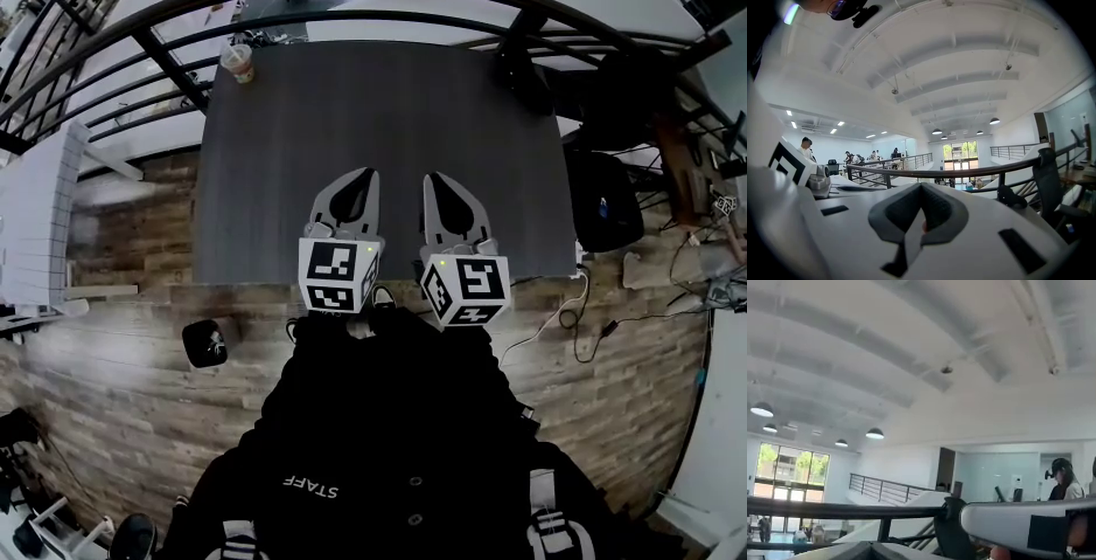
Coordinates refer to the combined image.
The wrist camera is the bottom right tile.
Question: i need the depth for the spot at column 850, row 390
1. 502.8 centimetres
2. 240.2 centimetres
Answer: 1

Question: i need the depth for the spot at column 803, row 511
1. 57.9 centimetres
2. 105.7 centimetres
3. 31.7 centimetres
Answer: 1

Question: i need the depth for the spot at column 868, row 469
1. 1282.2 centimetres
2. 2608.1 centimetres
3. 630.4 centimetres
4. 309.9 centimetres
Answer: 3

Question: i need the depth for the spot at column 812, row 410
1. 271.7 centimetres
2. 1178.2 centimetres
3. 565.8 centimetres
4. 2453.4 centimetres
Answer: 3

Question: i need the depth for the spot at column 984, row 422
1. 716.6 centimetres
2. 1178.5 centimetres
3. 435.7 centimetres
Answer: 3

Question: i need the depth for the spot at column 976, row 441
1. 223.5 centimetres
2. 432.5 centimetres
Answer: 2

